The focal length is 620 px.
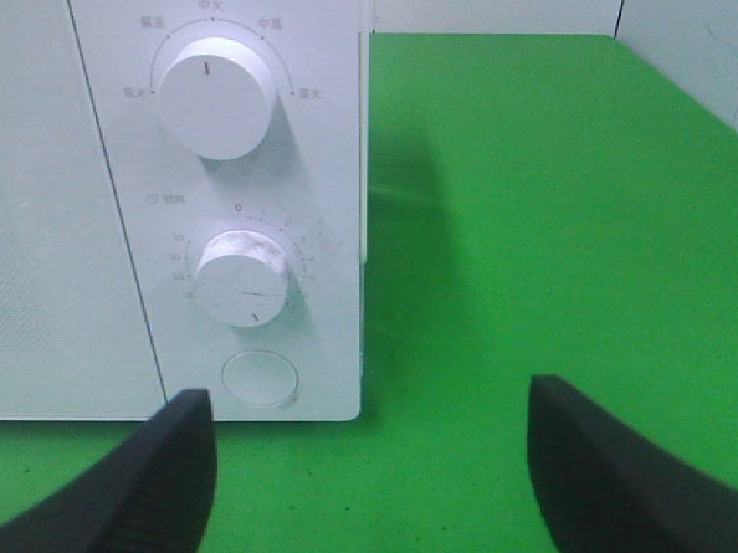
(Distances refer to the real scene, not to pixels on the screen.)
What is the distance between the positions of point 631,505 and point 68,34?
0.688 feet

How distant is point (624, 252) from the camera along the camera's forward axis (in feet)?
1.521

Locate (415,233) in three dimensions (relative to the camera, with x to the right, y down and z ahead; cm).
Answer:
(3.6, -3.4, 48.0)

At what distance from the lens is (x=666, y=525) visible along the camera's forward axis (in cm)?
7.4

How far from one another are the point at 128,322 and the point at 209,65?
0.419 ft

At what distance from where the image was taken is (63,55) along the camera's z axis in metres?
0.207

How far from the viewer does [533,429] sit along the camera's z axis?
119 mm

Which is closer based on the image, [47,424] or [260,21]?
[260,21]

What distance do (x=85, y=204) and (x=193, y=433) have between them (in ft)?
0.539

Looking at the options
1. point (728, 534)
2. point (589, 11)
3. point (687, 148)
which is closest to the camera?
point (728, 534)

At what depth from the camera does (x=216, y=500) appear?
290 millimetres

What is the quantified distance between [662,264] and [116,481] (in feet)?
1.459

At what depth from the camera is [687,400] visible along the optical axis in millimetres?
346

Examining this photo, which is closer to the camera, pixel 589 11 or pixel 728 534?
pixel 728 534

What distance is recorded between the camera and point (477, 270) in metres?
0.442

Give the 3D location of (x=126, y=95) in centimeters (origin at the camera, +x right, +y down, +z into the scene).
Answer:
(-8.4, -6.3, 21.4)

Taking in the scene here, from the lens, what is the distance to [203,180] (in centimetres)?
23.2
